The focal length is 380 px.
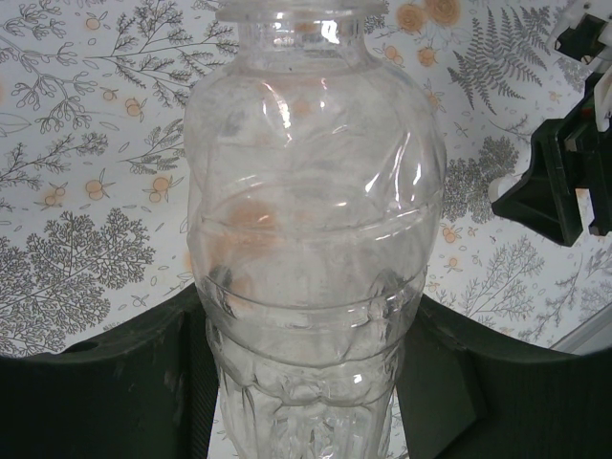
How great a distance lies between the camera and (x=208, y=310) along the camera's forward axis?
0.385 ft

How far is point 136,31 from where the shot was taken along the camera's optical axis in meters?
0.29

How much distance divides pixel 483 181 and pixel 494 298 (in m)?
0.12

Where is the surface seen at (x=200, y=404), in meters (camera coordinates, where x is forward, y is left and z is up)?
(0.110, 0.030, -0.051)

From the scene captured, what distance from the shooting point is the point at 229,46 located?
1.014ft

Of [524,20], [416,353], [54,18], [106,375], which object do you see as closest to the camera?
[106,375]

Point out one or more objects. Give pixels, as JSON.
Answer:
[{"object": "plain clear bottle", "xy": [311, 191]}]

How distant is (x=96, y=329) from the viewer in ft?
0.91

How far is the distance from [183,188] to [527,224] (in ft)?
0.95

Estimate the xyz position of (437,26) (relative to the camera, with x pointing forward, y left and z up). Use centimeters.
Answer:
(36.6, -13.3, 20.1)

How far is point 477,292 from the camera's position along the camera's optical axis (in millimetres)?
374

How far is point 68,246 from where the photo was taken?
0.899ft

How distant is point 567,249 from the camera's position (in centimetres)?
40.9

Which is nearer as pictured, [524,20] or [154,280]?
[154,280]

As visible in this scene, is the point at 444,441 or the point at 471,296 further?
the point at 471,296

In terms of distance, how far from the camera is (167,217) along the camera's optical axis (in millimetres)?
294

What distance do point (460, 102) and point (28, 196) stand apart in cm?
38.5

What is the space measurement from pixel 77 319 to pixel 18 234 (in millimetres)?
74
